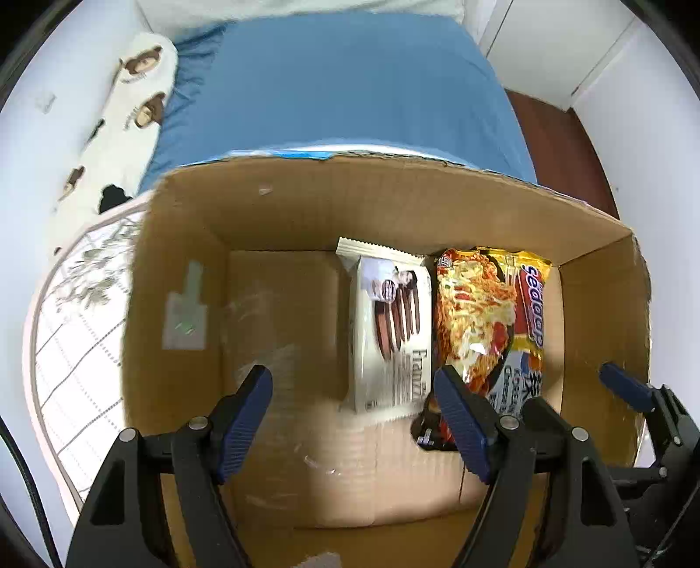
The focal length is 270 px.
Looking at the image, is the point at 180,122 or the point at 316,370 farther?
the point at 180,122

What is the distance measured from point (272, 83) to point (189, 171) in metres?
0.870

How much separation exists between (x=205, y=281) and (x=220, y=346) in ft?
0.166

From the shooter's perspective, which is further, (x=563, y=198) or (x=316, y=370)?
(x=316, y=370)

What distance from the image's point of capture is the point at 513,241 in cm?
17.1

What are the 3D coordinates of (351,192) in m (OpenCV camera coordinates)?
(-0.001, -0.054, 0.126)

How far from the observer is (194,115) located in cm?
61.9

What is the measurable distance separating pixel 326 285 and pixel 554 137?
183.3cm

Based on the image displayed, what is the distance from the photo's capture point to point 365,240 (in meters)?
0.178

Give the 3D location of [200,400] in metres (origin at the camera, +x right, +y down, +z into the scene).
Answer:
(-0.097, 0.063, 0.142)

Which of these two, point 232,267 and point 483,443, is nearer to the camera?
point 483,443

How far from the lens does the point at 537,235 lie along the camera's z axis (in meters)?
0.160

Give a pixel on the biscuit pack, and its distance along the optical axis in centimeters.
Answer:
(390, 333), 16.6 centimeters

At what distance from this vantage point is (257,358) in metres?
0.182

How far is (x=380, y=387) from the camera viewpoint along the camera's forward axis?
0.161 metres

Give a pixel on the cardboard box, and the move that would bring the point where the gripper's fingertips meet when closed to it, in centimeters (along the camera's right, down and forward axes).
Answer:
[174, 280], offset (-9.5, -4.6, -1.0)

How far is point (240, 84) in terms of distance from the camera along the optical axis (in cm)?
63.7

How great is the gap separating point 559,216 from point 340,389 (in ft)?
0.640

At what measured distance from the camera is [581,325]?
18.5 centimetres
